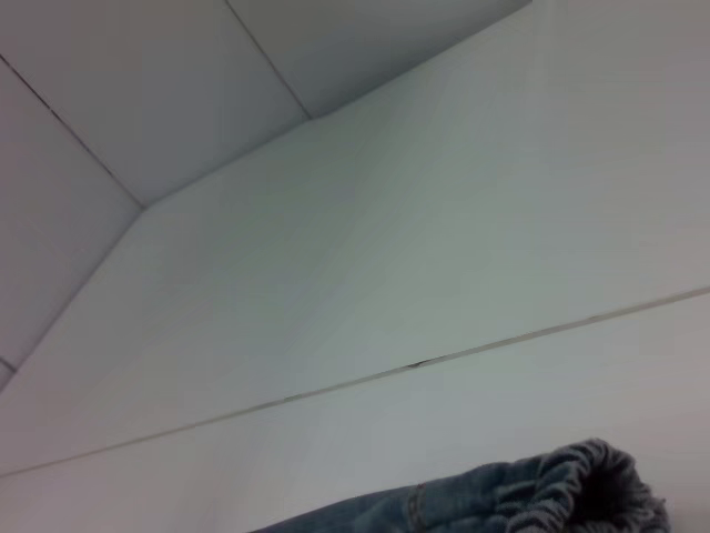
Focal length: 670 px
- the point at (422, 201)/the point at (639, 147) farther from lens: the point at (422, 201)
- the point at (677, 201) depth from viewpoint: 41.3 cm
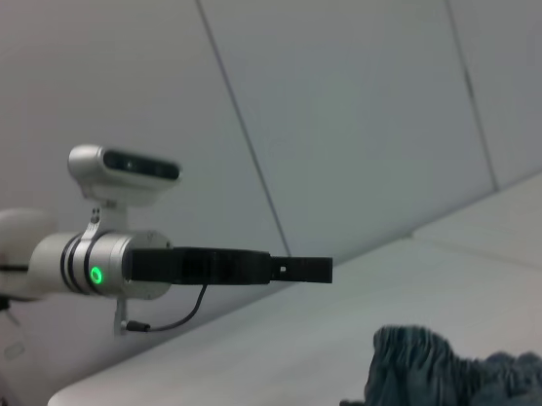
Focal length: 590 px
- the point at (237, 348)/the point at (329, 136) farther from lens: the point at (329, 136)
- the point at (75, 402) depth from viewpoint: 77.8 cm
